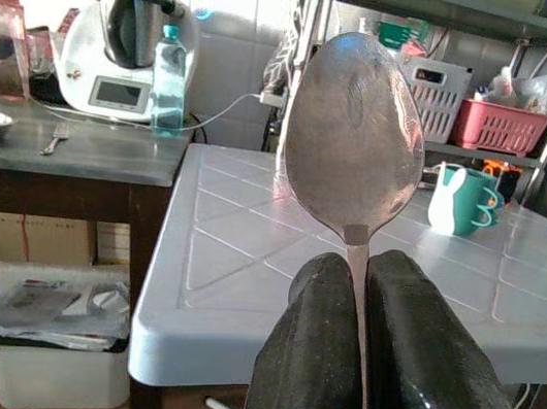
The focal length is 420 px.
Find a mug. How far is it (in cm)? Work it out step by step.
Position in the image: (465, 200)
Edges: (458, 234), (476, 171)
Span in the image = √((476 − 458)² + (234 − 171)²) = 66 px
Actual span ≈ 9.4 cm
Depth = focal length × actual span ÷ span in the image = 420 × 9.4 ÷ 66 = 59.8 cm
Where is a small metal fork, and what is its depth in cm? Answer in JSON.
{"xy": [60, 134], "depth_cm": 77.5}
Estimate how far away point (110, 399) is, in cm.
109.0
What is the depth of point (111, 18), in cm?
91.2
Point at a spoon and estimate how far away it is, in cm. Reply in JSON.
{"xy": [353, 151], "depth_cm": 11.9}
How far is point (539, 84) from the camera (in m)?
1.145
